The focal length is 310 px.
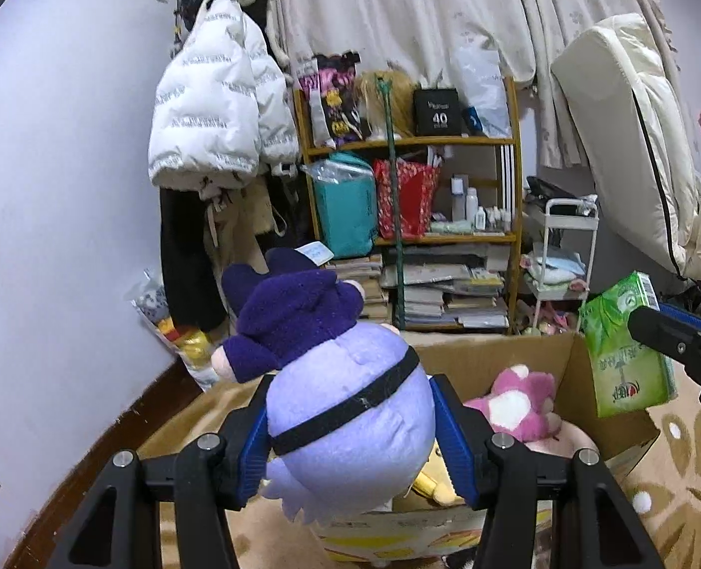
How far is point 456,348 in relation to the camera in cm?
24.7

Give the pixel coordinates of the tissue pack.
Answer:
[619,345]

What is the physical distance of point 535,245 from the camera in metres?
0.919

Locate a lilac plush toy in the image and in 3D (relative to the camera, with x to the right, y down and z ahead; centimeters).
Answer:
(345,416), at (-0.2, 3.7, 8.2)

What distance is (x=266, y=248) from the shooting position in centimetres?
105.2

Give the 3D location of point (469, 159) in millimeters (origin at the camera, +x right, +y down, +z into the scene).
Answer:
(472, -506, 1098)

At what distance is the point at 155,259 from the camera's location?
977mm

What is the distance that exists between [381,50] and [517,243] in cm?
87.9

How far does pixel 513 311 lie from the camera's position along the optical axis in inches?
40.27

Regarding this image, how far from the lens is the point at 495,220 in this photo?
0.990 metres

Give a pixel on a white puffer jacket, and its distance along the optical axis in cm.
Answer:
(215,105), 59.8 cm

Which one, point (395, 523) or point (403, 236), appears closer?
point (395, 523)

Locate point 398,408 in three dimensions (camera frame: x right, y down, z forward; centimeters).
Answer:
(1.4, 3.7, 8.6)

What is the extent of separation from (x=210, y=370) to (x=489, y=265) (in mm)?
1084

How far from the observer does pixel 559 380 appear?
257mm

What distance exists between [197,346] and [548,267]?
3.894 feet

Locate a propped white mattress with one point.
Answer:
(629, 140)

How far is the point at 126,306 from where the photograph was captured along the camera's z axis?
86.0 centimetres

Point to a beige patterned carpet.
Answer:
(684, 470)

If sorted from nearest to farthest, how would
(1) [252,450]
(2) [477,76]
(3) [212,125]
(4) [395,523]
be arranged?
(1) [252,450], (4) [395,523], (3) [212,125], (2) [477,76]

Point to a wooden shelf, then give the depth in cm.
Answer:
[459,240], 96.6 cm

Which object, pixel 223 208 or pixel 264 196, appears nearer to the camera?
pixel 223 208

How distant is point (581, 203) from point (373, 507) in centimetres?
96.2
